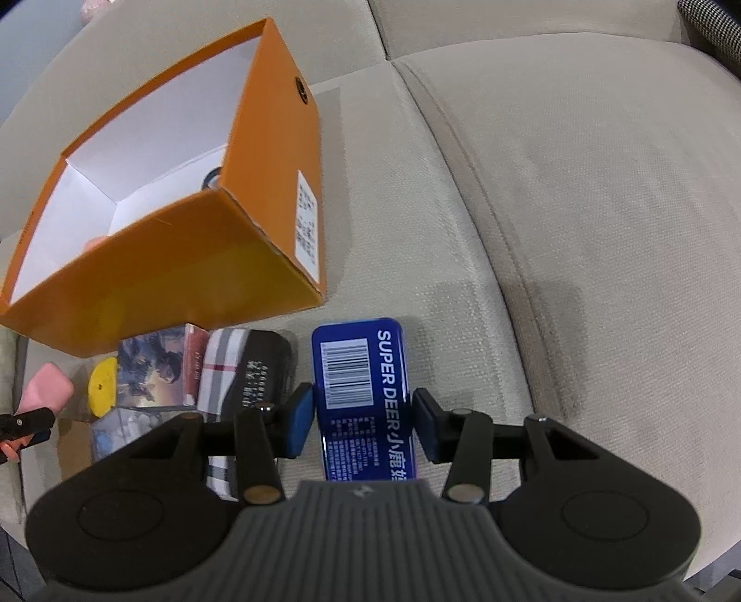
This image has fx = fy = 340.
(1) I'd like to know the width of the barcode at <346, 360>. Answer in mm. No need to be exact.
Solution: 18 millimeters
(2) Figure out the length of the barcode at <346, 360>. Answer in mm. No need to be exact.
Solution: 25 millimeters
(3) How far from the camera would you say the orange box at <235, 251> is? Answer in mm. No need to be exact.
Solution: 152 millimeters
